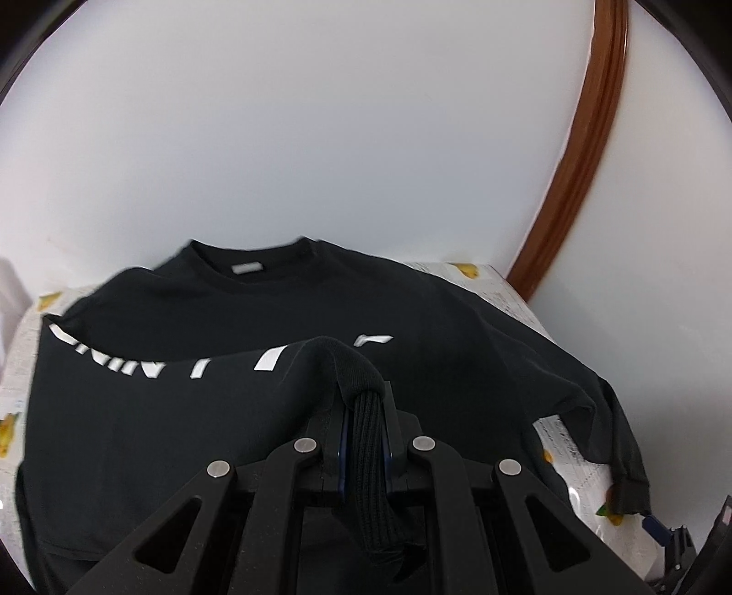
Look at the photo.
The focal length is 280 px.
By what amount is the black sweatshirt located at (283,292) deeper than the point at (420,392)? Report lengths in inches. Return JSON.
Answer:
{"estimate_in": 2.5}
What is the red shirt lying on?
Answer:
The shirt is black, not red, and it lies on a white surface with a yellow fruit print.
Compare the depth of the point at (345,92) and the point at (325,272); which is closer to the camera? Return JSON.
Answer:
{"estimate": "point at (345,92)"}
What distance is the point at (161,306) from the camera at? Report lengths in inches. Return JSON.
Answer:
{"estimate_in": 10.2}
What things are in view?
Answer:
A black long-sleeved top with white markings, a white fruit-print surface, a pale wall, a brown wooden strip, black gripper fingers and part of a dark device with a blue tip at the lower right.
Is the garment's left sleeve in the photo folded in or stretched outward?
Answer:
folded in across the front
